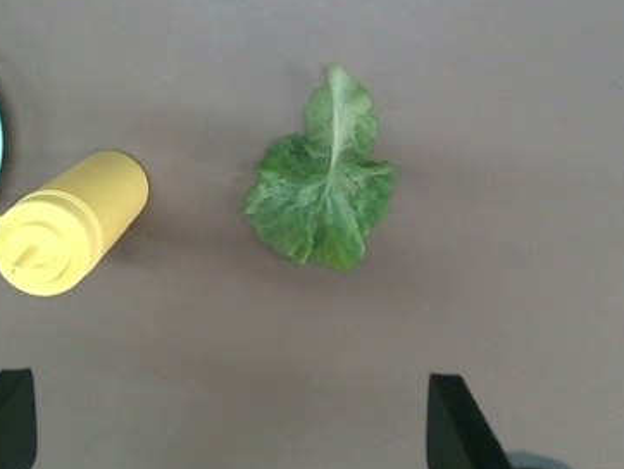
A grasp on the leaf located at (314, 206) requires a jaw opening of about 0.109 m.
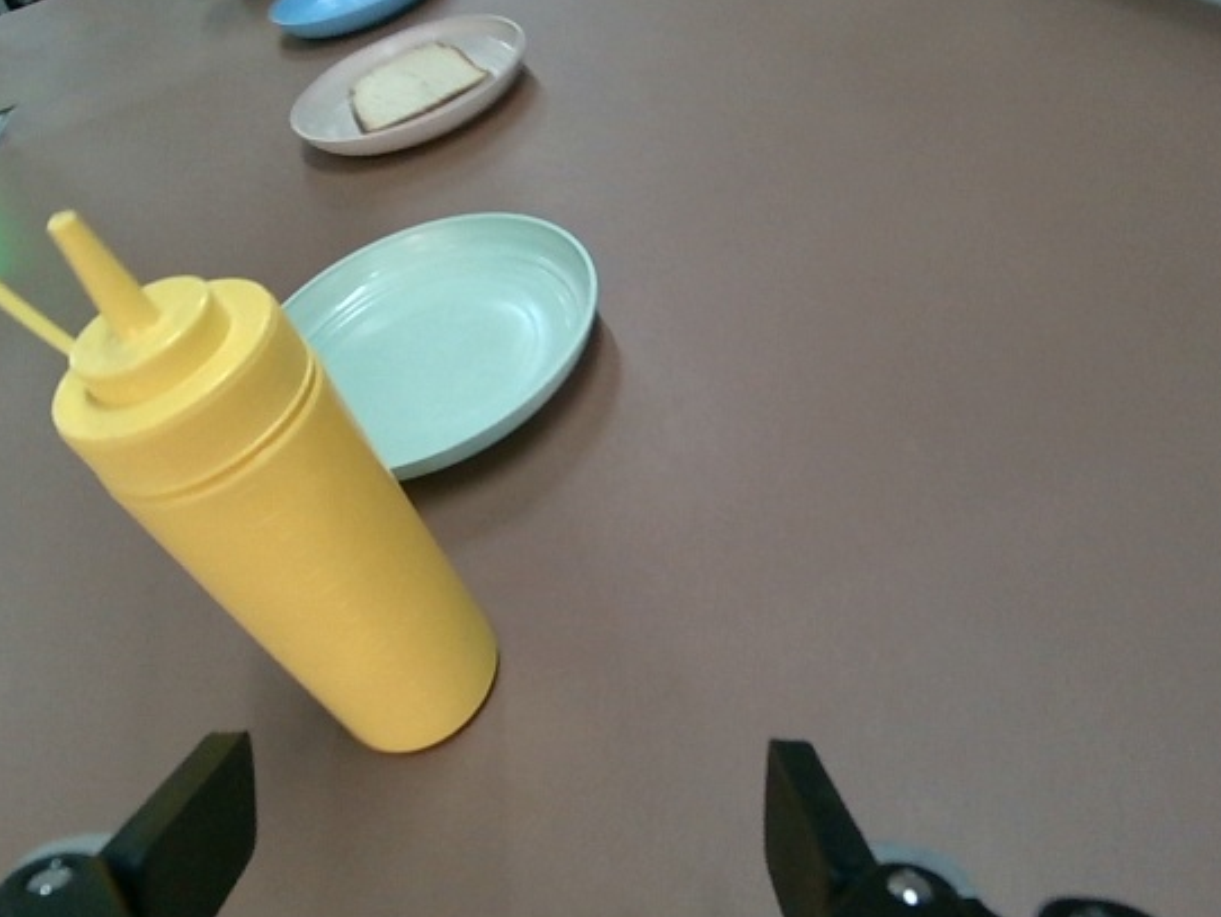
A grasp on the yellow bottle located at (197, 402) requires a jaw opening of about 0.061 m.
